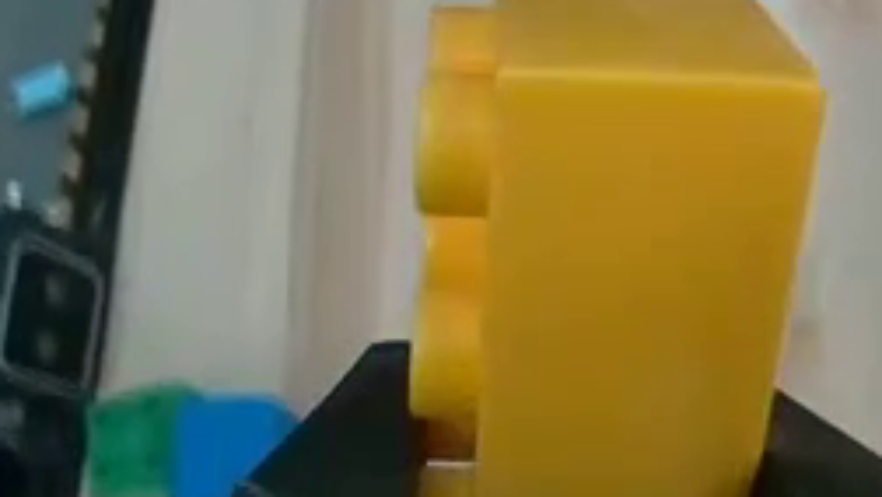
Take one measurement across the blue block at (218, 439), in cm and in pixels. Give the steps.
Real span ≈ 3.7 cm
Edge pixels: (168, 494), (258, 396)
Span in pixels = √((258 − 168)² + (494 − 396)²) = 133 px
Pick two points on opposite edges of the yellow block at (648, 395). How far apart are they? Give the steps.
Real span ≈ 2.1 cm
Edge pixels: (440, 373), (767, 409)
Span in pixels = √((767 − 440)² + (409 − 373)²) = 329 px
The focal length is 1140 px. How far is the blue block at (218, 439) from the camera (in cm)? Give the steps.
Distance from the camera = focal length × real span ÷ span in pixels = 1140 × 3.7 ÷ 133 = 31.7 cm
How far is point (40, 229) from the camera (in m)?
0.358
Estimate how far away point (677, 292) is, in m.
0.069
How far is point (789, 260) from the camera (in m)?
0.068
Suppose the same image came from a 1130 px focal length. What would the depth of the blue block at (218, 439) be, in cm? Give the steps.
Distance from the camera = focal length × real span ÷ span in pixels = 1130 × 3.7 ÷ 133 = 31.4 cm
